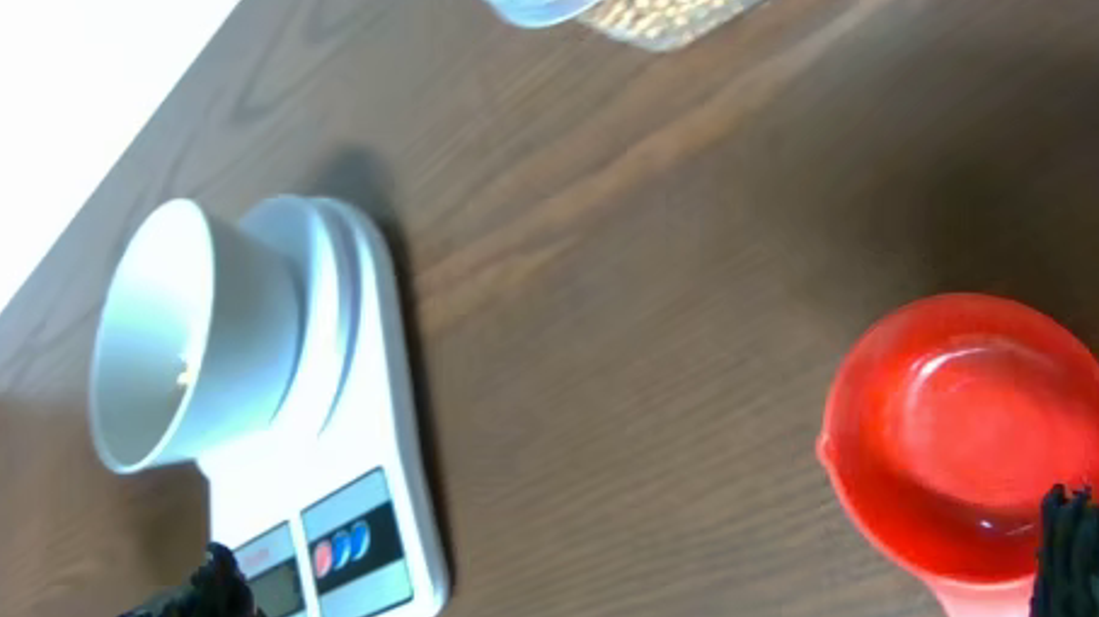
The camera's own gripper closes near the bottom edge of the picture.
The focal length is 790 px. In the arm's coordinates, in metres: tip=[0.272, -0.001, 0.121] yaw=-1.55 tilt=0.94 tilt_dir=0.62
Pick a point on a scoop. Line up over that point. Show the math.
Scoop: pixel (979, 417)
Spot straight below the gripper: (906, 589)
Gap right in the picture ~ 0.019 m
Gap up in the picture ~ 0.038 m
Picture right, in the arm's axes = (cos(yaw), sin(yaw)) = (cos(-1.55), sin(-1.55)) = (0.021, -1.000)
Picture up, in the arm's axes = (-sin(yaw), cos(yaw)) = (1.000, 0.021)
Move = gap right * picture right + gap up * picture up = 0.019 * (0.021, -1.000) + 0.038 * (1.000, 0.021) = (0.038, -0.018) m
Target = tip + move = (0.272, -0.001) + (0.038, -0.018) = (0.310, -0.019) m
Length of the move = sqrt(0.038**2 + (-0.018)**2) = 0.042 m
Lined up to begin with (within 0.02 m)? 0.042 >= 0.02, so no
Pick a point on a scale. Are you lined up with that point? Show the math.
Scale: pixel (284, 385)
Spot straight below the gripper: (906, 589)
Gap right in the picture ~ -0.252 m
Gap up in the picture ~ 0.077 m
Picture right, in the arm's axes = (cos(yaw), sin(yaw)) = (cos(-1.55), sin(-1.55)) = (0.021, -1.000)
Picture up, in the arm's axes = (-sin(yaw), cos(yaw)) = (1.000, 0.021)
Move = gap right * picture right + gap up * picture up = -0.252 * (0.021, -1.000) + 0.077 * (1.000, 0.021) = (0.072, 0.254) m
Target = tip + move = (0.272, -0.001) + (0.072, 0.254) = (0.344, 0.253) m
Length of the move = sqrt(0.072**2 + 0.254**2) = 0.264 m
Lined up (within 0.02 m)? 0.264 >= 0.02, so no
